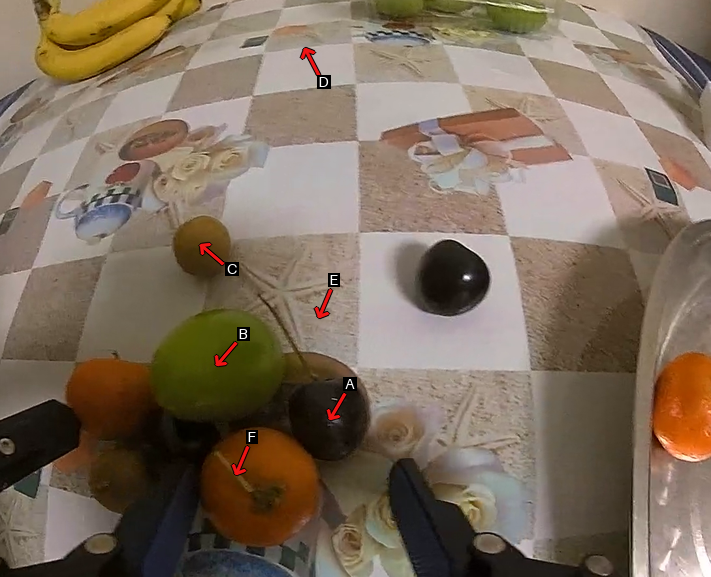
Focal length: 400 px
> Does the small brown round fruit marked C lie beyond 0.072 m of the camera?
yes
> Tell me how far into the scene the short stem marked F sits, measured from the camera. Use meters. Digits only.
0.096
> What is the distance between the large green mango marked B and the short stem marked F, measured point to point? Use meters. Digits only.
0.031
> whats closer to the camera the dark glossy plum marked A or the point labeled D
dark glossy plum marked A
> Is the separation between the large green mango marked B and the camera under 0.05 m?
no
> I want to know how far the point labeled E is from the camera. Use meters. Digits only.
0.158
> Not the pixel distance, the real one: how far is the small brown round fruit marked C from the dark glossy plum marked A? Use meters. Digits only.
0.091
